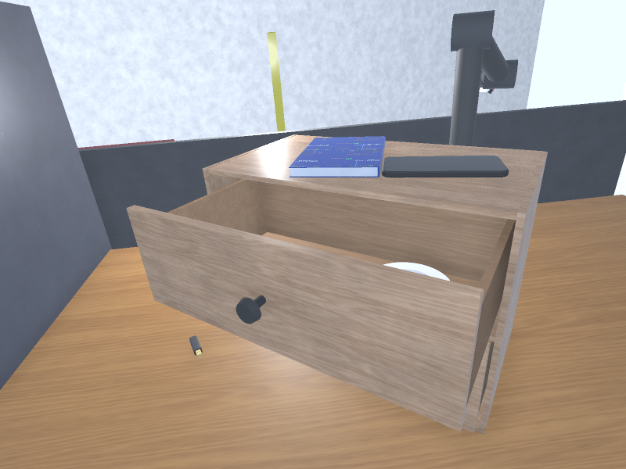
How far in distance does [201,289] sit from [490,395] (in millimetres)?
374

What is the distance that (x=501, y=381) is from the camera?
0.576 metres

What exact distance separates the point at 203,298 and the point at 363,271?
238 millimetres

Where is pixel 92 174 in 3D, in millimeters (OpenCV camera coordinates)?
(-580, -158, 1016)

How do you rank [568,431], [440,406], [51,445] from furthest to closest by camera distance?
[51,445] → [568,431] → [440,406]

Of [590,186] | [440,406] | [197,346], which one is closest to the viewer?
[440,406]

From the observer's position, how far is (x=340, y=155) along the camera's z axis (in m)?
0.549

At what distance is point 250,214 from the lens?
2.201ft

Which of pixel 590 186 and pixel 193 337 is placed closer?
pixel 193 337

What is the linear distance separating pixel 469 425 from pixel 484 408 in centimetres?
3.2

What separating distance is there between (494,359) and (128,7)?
8.568 ft

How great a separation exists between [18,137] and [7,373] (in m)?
0.433

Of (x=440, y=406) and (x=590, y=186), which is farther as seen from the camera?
(x=590, y=186)

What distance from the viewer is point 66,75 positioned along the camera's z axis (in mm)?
2163

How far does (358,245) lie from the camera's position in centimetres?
61.7

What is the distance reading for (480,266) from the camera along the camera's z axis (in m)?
0.520

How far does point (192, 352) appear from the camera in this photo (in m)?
0.678

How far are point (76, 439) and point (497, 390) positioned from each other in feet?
1.971

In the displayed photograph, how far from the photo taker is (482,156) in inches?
20.28

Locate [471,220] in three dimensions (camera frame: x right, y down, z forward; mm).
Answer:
(206, -18, 501)

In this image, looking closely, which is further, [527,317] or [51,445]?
[527,317]

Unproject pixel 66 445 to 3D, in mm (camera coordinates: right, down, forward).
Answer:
(-339, 290, 530)

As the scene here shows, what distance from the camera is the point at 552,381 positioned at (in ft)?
1.865
